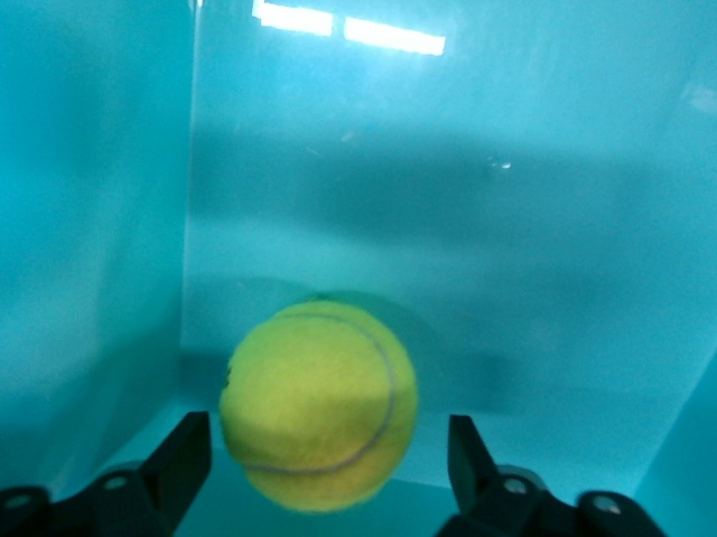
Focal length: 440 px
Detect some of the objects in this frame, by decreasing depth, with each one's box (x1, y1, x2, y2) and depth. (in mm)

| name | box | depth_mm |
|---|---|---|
| blue plastic bin | [0, 0, 717, 537] | 157 |
| yellow tennis ball | [220, 301, 418, 512] | 140 |

